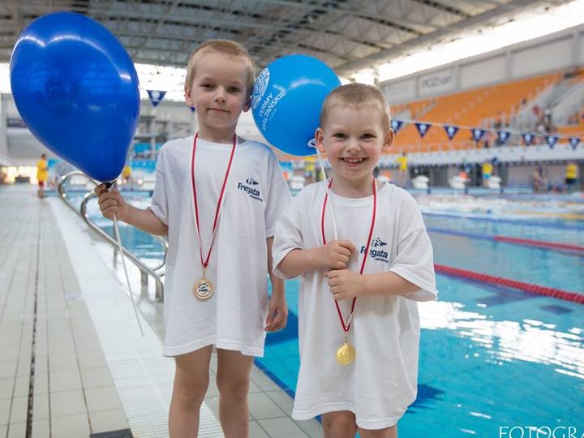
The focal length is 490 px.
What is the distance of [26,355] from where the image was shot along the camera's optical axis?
2628mm

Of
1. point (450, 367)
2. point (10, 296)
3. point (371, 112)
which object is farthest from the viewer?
point (10, 296)

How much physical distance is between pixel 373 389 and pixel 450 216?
36.8 feet

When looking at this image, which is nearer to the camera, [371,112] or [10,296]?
[371,112]

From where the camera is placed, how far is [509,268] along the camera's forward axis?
5.88 metres

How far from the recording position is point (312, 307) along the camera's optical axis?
1364mm

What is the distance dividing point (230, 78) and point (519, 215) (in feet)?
39.2

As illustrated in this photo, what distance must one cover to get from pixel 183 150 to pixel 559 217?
11.7m

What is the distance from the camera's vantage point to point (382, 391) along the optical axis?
130cm

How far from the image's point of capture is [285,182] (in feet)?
4.99

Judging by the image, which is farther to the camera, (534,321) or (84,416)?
(534,321)

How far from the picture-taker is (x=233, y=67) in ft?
4.55

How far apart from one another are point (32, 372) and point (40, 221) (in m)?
8.29

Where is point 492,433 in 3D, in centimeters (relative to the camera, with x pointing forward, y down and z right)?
(216, 92, 86)

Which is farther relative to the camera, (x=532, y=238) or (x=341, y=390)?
(x=532, y=238)

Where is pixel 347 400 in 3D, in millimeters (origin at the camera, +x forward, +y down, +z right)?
(1349, 494, 150)

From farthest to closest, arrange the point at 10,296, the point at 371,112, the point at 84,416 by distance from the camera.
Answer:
the point at 10,296
the point at 84,416
the point at 371,112

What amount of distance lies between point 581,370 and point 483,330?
78 centimetres

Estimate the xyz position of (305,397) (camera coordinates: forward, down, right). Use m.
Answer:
(1.33, 0.48, 0.03)

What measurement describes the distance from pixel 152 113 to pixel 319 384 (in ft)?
92.6

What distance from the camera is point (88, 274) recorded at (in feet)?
15.6

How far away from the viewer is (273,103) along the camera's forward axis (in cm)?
145

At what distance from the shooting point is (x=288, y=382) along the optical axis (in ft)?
8.89
